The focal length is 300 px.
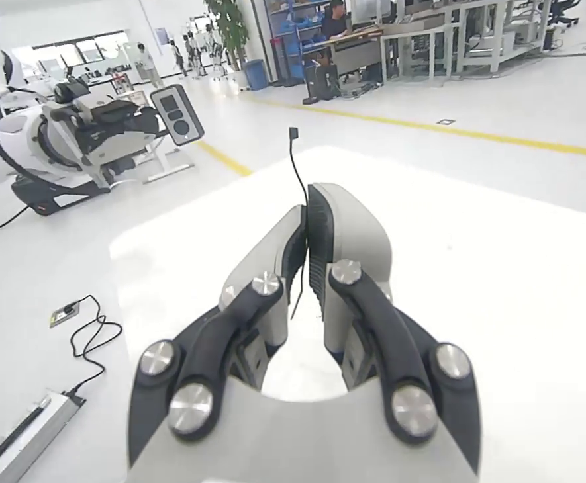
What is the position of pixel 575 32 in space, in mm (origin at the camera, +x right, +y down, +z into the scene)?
(3894, -2880, 3498)

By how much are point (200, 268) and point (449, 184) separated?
47.3 centimetres

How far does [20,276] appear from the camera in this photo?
6.539ft

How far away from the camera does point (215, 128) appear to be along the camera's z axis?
150.10 inches

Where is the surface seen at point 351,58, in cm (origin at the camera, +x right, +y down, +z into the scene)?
(80.6, -250.6, 365.5)

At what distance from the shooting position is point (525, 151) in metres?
1.798

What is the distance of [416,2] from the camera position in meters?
3.340

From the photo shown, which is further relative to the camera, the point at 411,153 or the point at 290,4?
the point at 290,4

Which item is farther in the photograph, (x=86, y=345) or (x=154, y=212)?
(x=154, y=212)

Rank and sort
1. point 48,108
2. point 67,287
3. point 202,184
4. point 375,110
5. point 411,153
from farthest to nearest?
point 375,110, point 202,184, point 411,153, point 67,287, point 48,108

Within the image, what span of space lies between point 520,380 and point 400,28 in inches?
166.76

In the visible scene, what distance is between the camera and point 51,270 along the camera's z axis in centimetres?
196.4

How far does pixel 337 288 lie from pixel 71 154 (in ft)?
1.111

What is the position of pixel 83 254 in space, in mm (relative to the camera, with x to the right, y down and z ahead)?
(-1359, 63, 2022)

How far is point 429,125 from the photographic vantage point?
246.0 centimetres

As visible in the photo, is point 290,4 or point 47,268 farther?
point 290,4

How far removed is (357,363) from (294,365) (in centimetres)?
27.6

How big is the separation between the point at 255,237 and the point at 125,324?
0.757ft

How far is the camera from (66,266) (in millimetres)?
1943

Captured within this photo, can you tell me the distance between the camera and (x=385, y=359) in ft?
0.224

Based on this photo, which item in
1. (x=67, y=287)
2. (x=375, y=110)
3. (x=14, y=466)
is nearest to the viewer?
(x=14, y=466)

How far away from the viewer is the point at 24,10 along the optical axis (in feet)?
15.588

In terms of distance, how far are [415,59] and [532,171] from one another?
2.855 meters
